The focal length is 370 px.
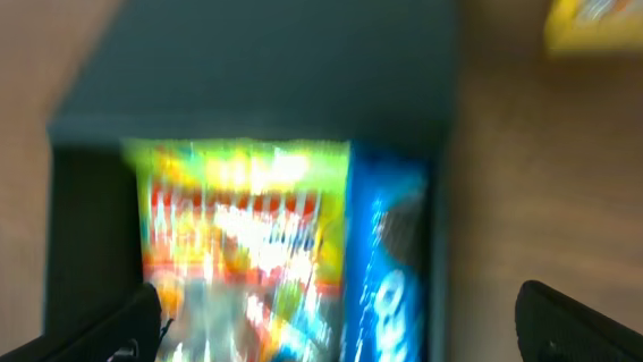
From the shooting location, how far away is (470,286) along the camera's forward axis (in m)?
0.208

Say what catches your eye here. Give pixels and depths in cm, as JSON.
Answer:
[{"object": "Oreo packet", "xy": [392, 281], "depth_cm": 17.9}, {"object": "Haribo packet", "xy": [239, 258], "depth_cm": 22.6}, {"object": "yellow packet", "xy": [629, 8], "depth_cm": 17.8}]

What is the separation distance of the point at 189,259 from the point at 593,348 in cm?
21.8

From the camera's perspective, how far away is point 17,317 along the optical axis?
0.298 metres

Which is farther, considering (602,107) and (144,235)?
(144,235)

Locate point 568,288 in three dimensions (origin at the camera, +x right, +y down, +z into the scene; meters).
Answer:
(0.135, 0.059, 0.195)

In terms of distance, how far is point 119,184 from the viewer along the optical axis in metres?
0.237

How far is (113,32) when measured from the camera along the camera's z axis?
0.685ft

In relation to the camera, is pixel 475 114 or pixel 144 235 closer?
pixel 475 114

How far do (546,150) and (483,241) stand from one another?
61 mm

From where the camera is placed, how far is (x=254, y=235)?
224 millimetres

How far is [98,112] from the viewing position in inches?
7.30

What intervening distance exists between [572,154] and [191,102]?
20.2 centimetres

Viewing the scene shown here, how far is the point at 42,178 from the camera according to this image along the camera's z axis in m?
0.294

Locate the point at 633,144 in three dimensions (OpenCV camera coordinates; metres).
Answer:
(0.165, -0.019, 0.188)

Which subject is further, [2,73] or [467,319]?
[2,73]

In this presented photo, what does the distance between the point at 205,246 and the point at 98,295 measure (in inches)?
2.65

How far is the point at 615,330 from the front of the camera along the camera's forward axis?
0.213ft
